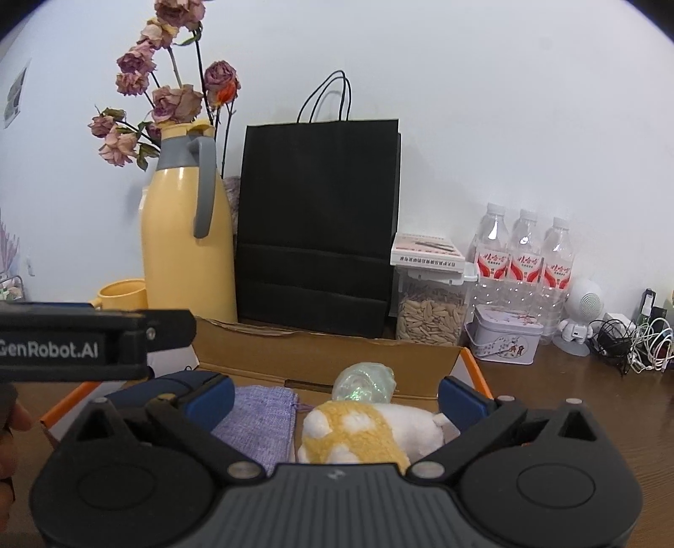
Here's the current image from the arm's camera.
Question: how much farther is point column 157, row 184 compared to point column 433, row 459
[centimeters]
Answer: Roughly 29.0 cm

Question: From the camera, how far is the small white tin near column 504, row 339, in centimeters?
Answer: Roughly 41.0 cm

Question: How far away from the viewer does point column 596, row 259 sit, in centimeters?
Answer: Roughly 44.6 cm

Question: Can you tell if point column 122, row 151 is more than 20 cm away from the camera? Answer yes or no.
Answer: Yes

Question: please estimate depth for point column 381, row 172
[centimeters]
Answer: Roughly 40.2 cm

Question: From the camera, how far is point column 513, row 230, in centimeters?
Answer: Roughly 47.1 cm

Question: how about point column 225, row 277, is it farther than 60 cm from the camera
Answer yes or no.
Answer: No

